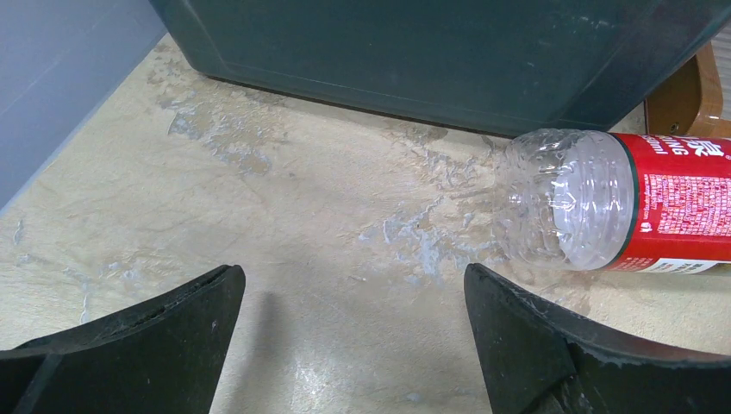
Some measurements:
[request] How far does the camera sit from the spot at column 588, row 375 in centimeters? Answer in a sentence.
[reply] The scene depth at the spot at column 588, row 375 is 6.6 cm.
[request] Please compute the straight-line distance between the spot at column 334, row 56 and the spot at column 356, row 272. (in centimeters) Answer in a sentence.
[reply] The spot at column 334, row 56 and the spot at column 356, row 272 sit about 11.2 cm from each other.
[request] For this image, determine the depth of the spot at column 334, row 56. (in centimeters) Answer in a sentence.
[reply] The distance between the camera and the spot at column 334, row 56 comes out to 19.1 cm.
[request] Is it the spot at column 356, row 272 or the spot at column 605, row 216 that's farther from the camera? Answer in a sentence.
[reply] When the spot at column 356, row 272 and the spot at column 605, row 216 are compared by camera distance, the farther is the spot at column 356, row 272.
